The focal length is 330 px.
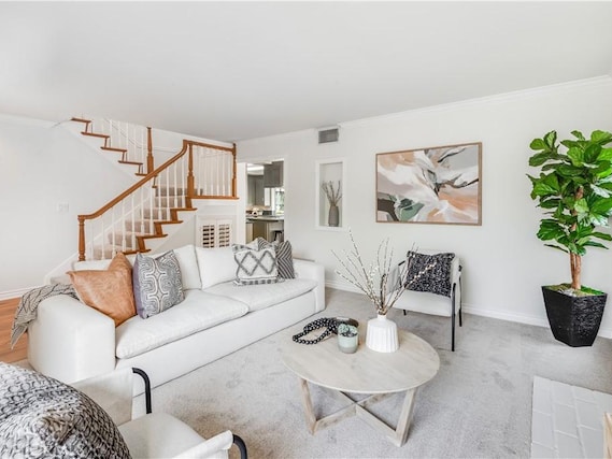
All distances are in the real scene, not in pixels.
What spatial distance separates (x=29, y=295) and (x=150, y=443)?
199 centimetres

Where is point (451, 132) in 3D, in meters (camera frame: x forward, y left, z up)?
(3.97, -1.73, 1.16)

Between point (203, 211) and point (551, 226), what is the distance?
191 inches

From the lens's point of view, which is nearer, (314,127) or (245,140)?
(314,127)

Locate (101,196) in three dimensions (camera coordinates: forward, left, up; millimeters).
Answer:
(5242, 3289, 536)

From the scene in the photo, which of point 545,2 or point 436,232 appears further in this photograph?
point 436,232

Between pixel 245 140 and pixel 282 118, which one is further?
pixel 245 140

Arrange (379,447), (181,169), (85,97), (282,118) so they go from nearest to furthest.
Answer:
1. (379,447)
2. (85,97)
3. (282,118)
4. (181,169)

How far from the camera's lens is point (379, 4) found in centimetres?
201

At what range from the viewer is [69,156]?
4.86m

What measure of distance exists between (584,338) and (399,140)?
284cm

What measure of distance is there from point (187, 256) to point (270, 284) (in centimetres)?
87

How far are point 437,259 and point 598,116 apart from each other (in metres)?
2.03

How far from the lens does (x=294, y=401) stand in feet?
6.93

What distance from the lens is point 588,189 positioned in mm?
2823

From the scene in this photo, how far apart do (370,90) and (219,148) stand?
3.36 metres

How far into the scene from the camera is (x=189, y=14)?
2102 millimetres

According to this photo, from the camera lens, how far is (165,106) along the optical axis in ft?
13.3

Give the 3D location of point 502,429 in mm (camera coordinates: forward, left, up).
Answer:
(1861, -1099, -1120)

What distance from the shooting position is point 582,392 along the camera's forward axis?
223 centimetres

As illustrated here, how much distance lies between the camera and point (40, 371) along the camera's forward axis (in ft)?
7.43

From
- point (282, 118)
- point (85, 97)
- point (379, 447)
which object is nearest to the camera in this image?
point (379, 447)

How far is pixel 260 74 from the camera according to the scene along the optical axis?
3033mm
